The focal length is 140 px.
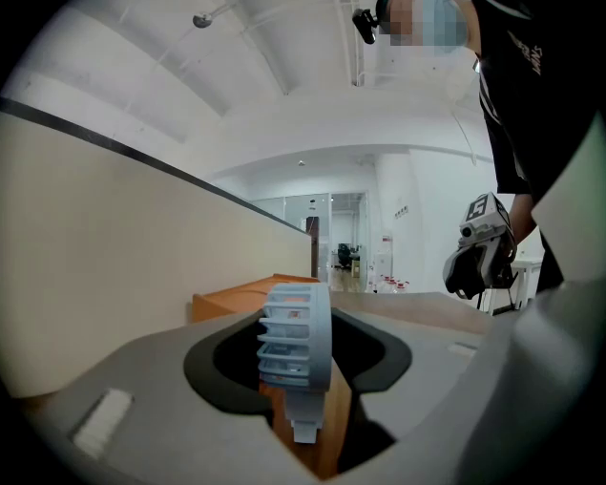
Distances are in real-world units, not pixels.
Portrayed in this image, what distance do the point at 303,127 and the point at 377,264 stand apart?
2661 mm

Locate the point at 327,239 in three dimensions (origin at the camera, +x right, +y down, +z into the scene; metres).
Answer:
(0.650, -0.088, 3.736)

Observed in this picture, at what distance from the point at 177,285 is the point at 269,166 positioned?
2.509m

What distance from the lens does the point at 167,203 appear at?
152 mm

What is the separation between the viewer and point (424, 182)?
1357 mm

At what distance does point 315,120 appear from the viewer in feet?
5.772

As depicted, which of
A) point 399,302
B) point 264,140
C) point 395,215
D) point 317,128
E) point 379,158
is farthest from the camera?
point 379,158

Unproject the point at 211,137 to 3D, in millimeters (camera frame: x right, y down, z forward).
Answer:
(-2005, -2325, 2402)

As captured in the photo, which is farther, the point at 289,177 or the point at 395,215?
the point at 289,177

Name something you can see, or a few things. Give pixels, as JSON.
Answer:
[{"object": "fan", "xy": [298, 332]}]

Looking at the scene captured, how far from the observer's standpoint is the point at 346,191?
351.6 cm

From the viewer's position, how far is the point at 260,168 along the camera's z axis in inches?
89.67

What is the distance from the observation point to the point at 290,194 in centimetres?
390.5

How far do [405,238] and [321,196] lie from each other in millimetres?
2501

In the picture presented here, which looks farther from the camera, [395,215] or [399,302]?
[395,215]

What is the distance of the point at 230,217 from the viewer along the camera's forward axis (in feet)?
0.926

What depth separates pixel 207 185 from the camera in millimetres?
224

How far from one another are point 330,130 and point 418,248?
1.943 meters
